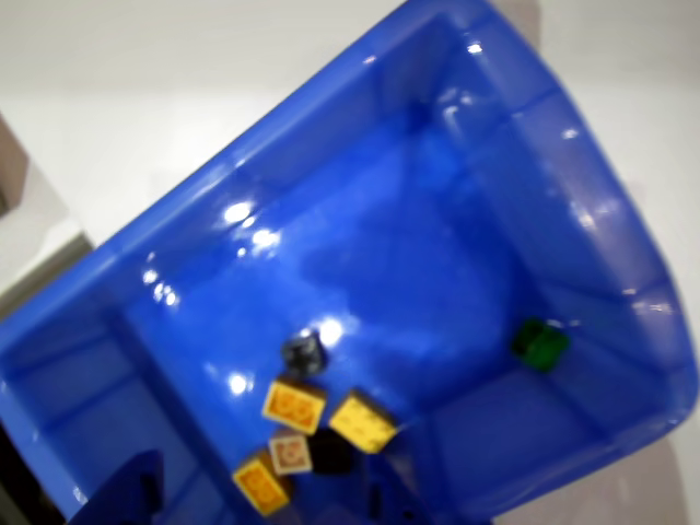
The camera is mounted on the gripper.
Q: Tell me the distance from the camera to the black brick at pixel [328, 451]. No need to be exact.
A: around 18 cm
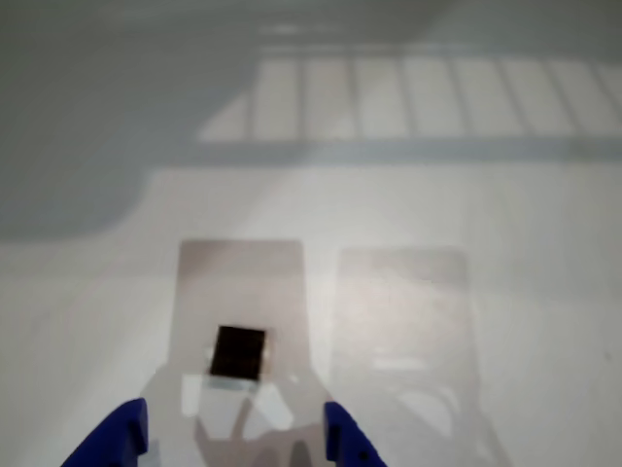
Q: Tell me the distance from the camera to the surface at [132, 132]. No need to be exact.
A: around 19 cm
